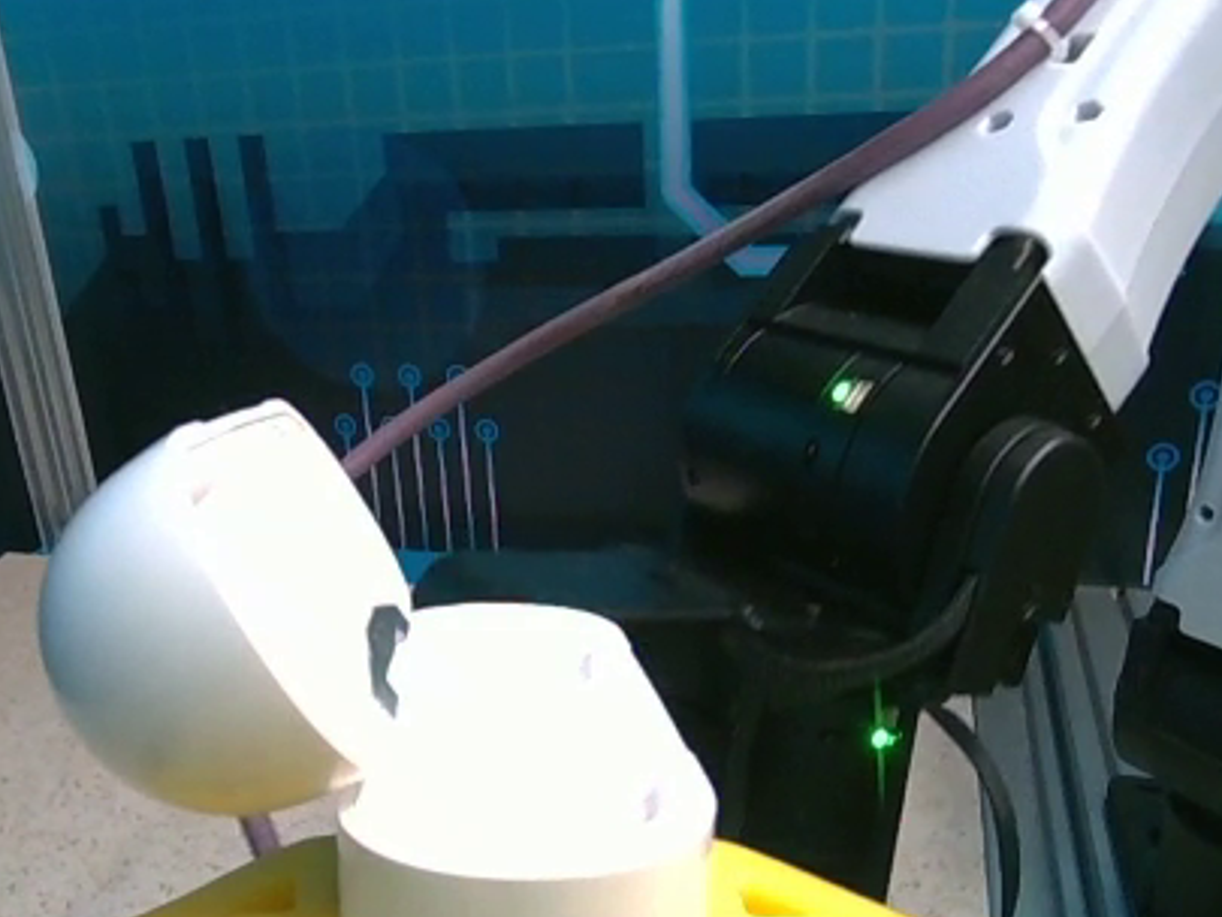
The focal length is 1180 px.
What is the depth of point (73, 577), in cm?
6.8
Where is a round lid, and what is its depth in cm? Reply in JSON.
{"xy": [221, 613], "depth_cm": 6.3}
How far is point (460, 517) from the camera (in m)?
0.865
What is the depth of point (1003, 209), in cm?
23.9
